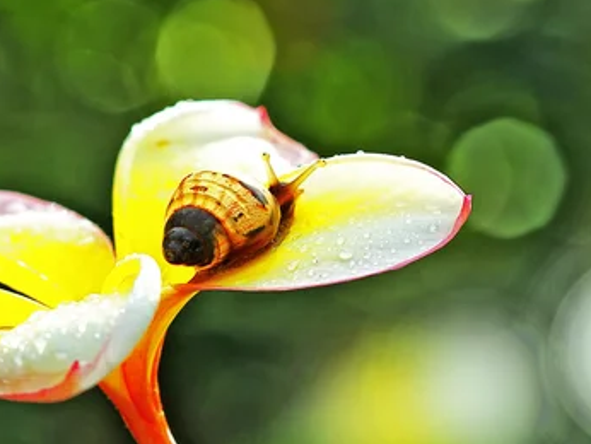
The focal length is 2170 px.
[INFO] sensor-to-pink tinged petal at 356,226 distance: 0.319 metres.
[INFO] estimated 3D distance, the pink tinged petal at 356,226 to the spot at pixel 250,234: 0.016 metres.
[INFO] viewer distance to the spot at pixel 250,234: 0.315 metres.
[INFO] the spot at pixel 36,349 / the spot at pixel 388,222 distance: 0.056 metres.
